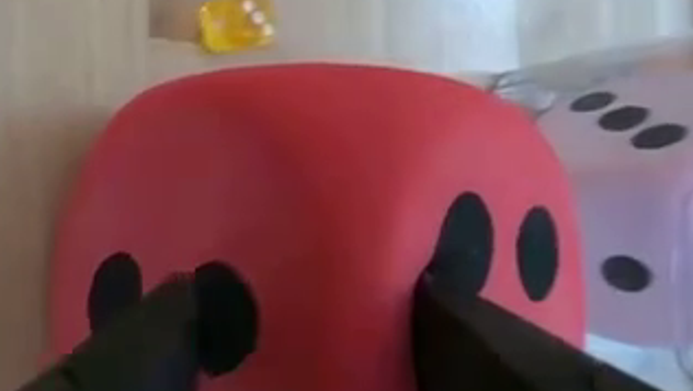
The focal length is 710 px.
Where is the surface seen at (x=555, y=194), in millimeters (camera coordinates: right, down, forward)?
(39, 0, 143)

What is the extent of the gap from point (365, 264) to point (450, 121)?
0.100 ft

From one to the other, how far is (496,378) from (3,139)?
0.341ft

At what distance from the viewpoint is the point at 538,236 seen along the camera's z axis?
13.5 centimetres

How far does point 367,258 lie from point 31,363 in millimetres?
83

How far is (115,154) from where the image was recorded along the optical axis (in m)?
0.137

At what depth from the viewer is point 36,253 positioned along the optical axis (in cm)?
14.1

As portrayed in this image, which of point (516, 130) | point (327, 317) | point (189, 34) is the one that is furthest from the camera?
point (189, 34)

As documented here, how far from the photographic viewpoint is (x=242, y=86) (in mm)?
119

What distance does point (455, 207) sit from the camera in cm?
11.4

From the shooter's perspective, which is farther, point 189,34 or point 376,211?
point 189,34

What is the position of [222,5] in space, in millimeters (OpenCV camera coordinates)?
(-31, -48, 175)

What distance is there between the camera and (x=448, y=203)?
113 millimetres

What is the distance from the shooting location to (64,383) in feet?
0.218

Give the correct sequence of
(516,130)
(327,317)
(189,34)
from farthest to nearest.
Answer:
(189,34), (516,130), (327,317)

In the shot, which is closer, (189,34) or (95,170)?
(95,170)

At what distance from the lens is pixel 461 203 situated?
0.116m

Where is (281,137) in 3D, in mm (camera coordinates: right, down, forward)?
(-10, -9, 109)

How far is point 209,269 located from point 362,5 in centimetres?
13.9

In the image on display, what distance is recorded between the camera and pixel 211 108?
0.120 metres

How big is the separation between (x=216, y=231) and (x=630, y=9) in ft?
1.147

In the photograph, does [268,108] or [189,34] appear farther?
[189,34]

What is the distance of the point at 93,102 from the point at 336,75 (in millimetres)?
61
